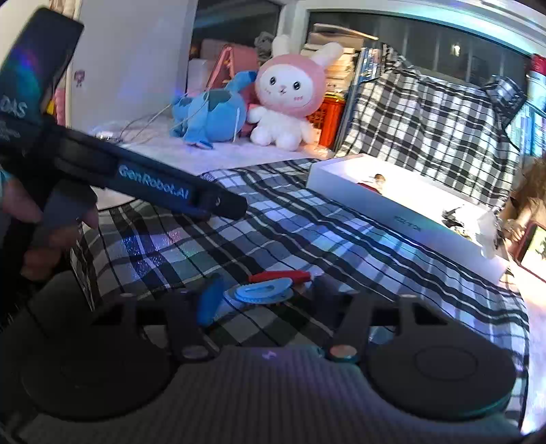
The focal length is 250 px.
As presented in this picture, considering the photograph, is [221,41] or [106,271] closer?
[106,271]

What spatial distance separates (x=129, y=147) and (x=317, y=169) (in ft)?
1.208

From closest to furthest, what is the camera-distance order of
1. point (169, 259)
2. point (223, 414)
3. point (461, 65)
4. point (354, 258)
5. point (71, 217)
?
point (223, 414)
point (71, 217)
point (169, 259)
point (354, 258)
point (461, 65)

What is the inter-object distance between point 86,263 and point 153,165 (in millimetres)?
132

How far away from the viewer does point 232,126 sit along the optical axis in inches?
20.51

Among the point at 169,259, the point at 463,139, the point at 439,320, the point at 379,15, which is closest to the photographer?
the point at 439,320

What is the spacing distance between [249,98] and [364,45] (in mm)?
337

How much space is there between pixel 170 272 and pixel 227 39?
0.804m

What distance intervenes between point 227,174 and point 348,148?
0.316 m

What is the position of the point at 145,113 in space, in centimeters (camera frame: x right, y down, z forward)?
(-34.4, -28.6, 60.1)

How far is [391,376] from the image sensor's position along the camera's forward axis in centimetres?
4.4

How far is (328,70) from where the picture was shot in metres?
0.540

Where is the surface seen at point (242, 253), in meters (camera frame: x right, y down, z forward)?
(-0.024, 0.030, 0.213)

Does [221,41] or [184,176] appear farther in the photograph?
[221,41]

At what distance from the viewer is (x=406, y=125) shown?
45.6 centimetres

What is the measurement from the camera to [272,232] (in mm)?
248

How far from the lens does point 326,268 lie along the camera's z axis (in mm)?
206

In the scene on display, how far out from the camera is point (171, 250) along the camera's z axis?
0.655ft

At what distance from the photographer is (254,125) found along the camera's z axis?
0.611m

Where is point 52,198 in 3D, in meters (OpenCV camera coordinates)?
(-0.113, -0.010, 0.095)

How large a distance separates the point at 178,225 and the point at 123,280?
0.087 metres

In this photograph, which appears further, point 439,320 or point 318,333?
point 318,333

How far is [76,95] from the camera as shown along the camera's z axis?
44.2 centimetres
